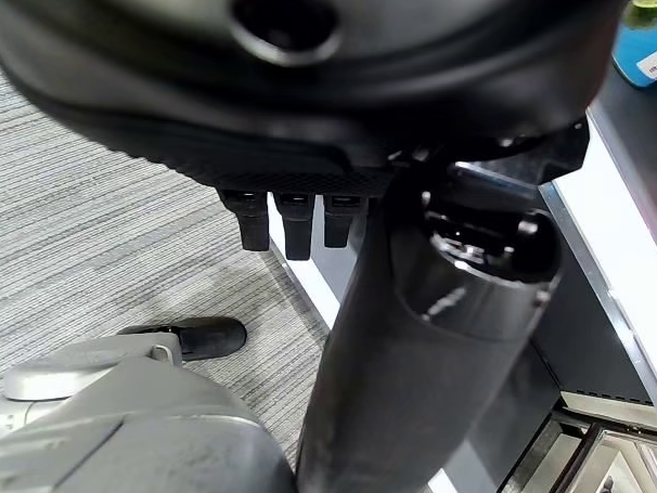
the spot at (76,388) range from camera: 21.5 cm
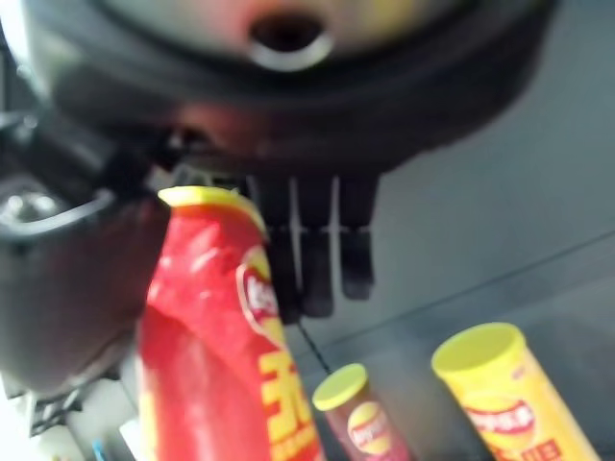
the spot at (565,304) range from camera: 28.0 cm
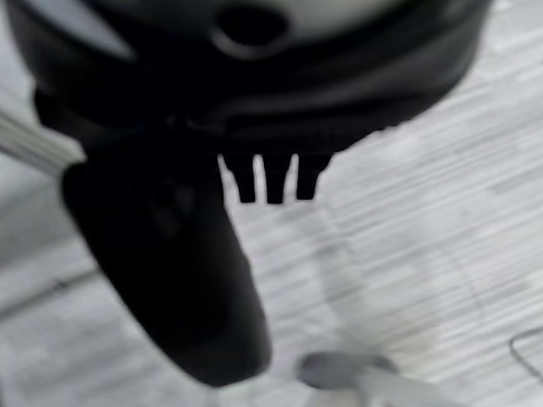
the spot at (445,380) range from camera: 70.9 cm
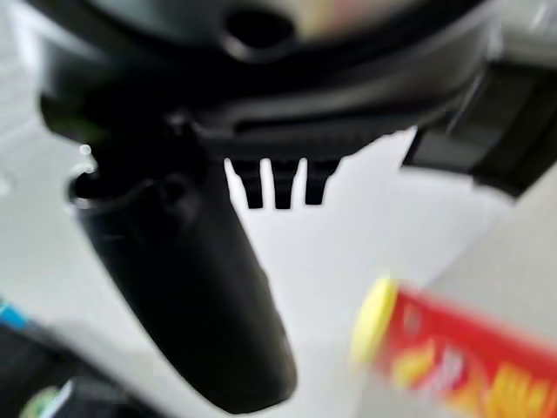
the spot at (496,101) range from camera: 11.9 cm
